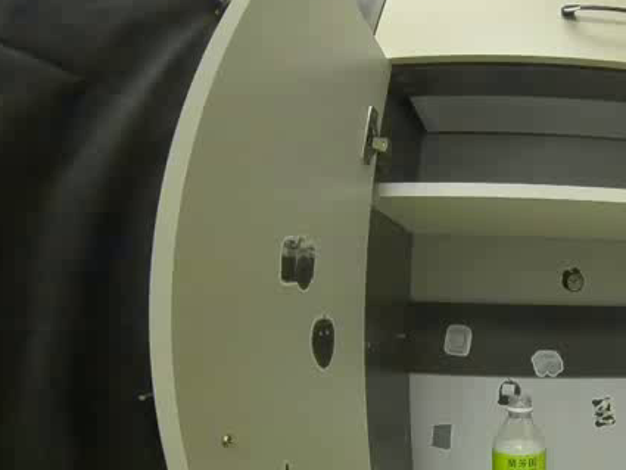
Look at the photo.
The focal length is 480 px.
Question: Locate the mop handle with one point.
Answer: no mop handle in view

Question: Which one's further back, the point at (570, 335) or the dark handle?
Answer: point at (570, 335)

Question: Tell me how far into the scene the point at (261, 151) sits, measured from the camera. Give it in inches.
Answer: 10.7

